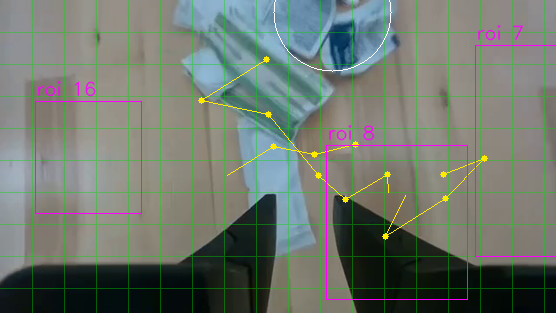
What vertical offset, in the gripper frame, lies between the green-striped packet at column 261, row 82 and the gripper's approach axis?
Up 1.5 inches.
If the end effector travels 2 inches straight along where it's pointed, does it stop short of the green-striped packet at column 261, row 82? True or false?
True.
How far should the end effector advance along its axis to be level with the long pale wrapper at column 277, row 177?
2.4 inches.
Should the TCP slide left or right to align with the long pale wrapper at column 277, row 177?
Left.
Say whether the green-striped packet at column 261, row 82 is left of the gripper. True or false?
True.
